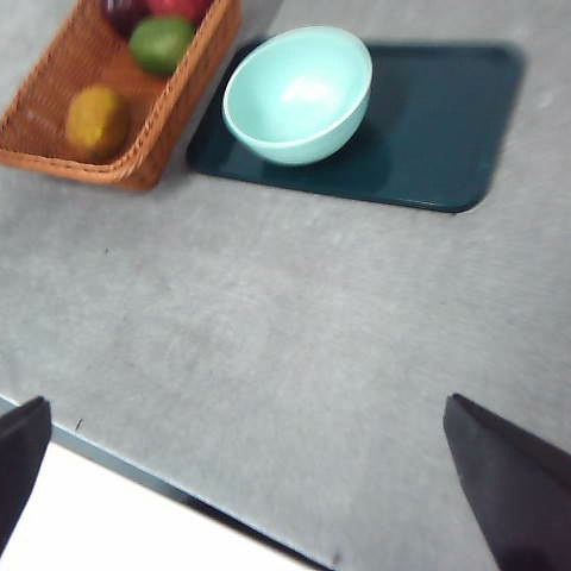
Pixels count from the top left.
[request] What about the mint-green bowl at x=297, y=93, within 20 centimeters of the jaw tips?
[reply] no
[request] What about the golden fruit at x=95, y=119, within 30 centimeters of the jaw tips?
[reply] no
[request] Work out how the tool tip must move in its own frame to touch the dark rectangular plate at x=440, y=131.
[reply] right: 15.2 centimeters / up: 3.1 centimeters / forward: 33.5 centimeters
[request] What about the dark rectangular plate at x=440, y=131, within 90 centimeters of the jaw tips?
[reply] yes
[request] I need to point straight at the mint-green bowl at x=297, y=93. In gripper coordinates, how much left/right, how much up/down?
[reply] right: 4.5 centimeters / up: 5.7 centimeters
